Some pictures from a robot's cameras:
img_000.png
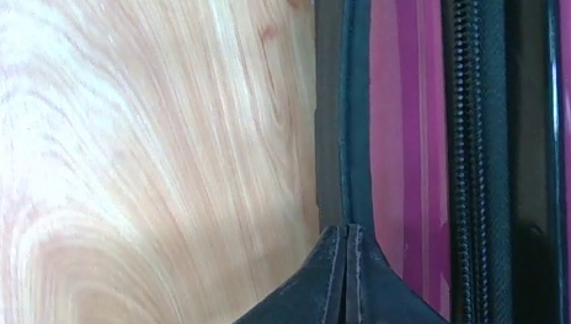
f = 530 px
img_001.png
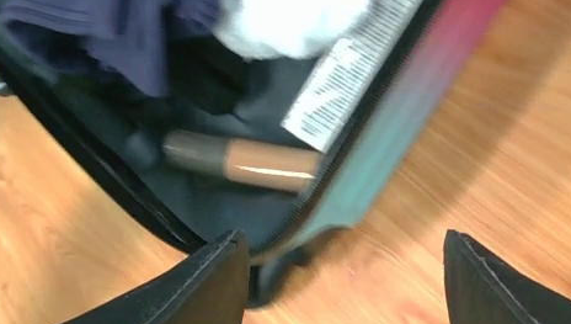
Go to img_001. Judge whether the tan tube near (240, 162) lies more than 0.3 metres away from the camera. Yes
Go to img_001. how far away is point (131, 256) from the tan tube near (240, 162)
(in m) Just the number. 0.178
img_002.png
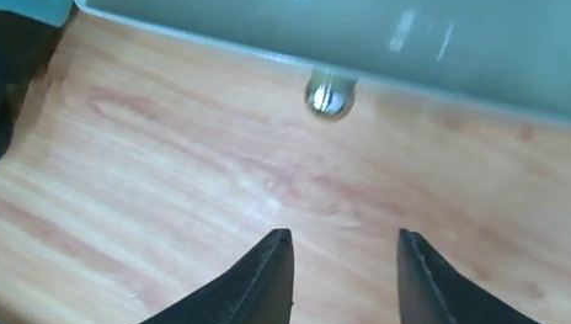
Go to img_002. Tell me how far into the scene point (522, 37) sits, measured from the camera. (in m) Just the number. 0.226
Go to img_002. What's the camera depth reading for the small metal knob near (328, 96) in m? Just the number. 0.232
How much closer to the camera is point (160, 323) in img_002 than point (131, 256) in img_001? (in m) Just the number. 0.405
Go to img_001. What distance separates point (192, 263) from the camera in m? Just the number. 0.117
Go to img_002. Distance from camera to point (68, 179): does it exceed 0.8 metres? No
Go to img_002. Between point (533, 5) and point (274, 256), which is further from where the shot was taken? point (533, 5)
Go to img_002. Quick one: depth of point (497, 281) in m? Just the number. 0.268
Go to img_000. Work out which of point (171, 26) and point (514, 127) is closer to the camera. point (514, 127)
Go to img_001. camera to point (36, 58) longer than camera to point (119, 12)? Yes
